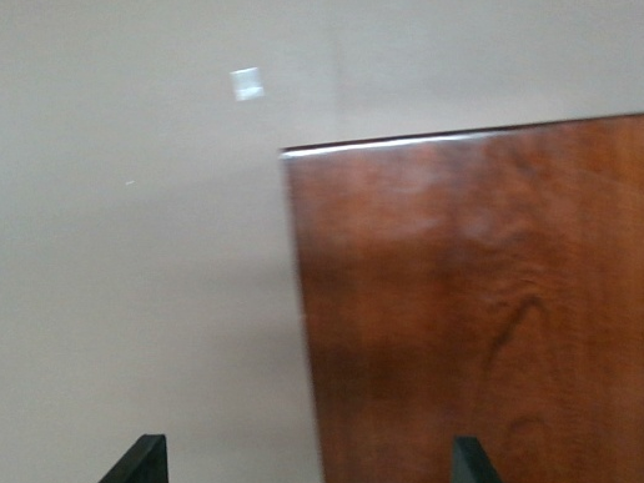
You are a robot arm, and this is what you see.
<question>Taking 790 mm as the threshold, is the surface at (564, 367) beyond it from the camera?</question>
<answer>no</answer>
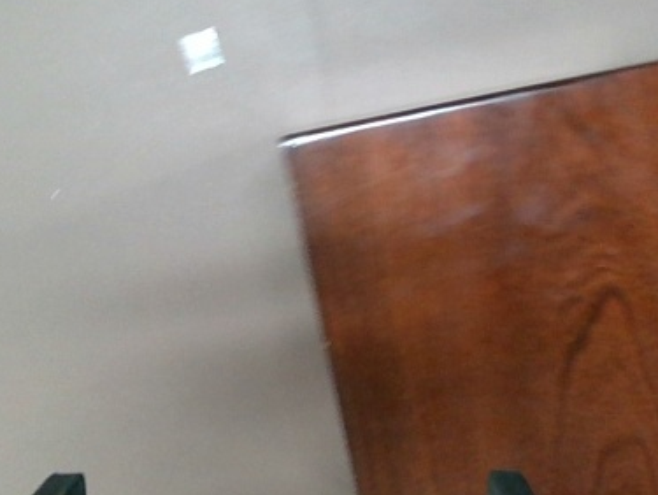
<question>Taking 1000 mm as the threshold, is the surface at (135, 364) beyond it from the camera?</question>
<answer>no</answer>
